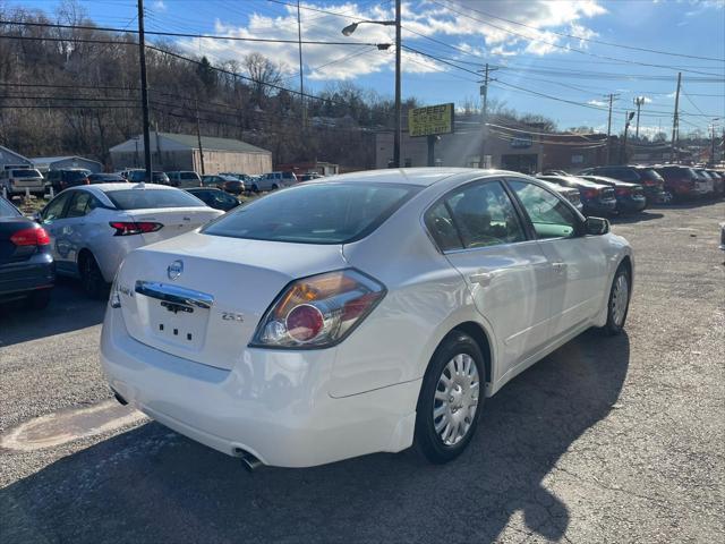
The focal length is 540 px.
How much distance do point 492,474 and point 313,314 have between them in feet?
4.57

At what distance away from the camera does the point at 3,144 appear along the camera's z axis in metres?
64.2

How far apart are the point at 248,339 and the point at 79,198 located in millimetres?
6018

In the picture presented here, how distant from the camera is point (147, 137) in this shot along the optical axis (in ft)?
75.6

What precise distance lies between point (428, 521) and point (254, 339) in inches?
45.0

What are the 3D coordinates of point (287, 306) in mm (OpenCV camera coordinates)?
(-314, 144, 2270)

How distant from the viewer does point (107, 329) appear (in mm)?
3010

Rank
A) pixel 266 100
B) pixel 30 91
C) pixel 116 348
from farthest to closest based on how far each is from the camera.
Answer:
pixel 266 100 > pixel 30 91 > pixel 116 348

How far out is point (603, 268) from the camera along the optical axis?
4.50 metres

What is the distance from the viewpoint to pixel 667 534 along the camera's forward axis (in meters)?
2.37

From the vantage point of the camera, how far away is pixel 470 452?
307 centimetres

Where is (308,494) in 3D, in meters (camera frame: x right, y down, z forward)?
(-0.26, 1.09, 2.68)

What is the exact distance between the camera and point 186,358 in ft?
8.25

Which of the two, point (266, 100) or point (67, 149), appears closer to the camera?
point (266, 100)

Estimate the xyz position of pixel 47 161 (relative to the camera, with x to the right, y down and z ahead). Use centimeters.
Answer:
(-3404, -1192, 5869)

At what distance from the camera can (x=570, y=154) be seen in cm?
6912

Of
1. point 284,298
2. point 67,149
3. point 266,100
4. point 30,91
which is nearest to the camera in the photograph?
point 284,298

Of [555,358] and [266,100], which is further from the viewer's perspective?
[266,100]

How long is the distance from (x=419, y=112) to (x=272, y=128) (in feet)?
160

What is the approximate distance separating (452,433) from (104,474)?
1.83 m

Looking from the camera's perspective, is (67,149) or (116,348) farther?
(67,149)

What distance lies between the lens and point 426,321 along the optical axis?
2572mm

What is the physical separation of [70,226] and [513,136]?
6560cm
